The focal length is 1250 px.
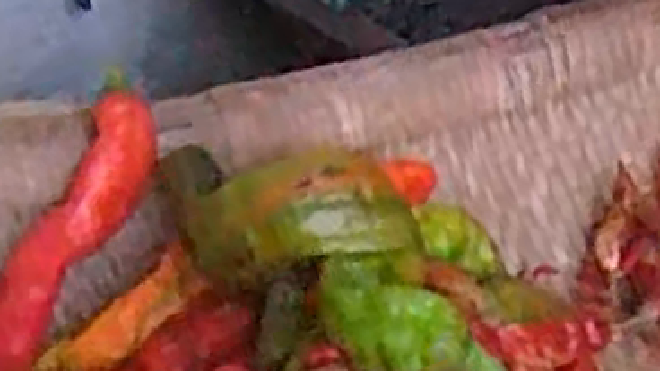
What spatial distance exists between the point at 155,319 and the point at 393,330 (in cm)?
10.6

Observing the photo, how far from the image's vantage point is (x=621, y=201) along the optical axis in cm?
60.5

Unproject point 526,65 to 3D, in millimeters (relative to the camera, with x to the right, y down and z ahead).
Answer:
(93, -57, 599)

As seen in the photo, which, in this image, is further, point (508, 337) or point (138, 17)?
point (138, 17)

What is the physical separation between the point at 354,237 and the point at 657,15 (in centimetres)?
28.7

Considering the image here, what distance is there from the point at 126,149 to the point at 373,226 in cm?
13.7

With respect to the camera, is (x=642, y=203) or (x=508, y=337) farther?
(x=642, y=203)

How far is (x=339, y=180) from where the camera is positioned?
0.415 meters

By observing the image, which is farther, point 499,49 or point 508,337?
point 499,49

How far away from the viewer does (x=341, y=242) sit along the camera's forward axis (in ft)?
1.352

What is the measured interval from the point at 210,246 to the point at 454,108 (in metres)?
0.199

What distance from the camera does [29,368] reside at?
0.460 meters

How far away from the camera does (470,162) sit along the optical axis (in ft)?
1.969

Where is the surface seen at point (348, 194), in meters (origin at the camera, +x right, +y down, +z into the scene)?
(0.006, 0.003, 0.415)

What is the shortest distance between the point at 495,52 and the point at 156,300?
0.729 ft

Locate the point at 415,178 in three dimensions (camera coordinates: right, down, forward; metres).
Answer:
(0.037, -0.003, 0.546)

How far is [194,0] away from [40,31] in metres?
0.125

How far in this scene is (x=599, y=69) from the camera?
0.619 meters

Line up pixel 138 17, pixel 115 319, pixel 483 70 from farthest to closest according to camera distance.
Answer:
1. pixel 138 17
2. pixel 483 70
3. pixel 115 319

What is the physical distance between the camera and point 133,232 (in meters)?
0.530

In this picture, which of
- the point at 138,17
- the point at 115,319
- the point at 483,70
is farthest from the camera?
the point at 138,17

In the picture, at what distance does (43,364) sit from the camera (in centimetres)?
46.0

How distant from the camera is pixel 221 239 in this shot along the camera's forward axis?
1.389ft
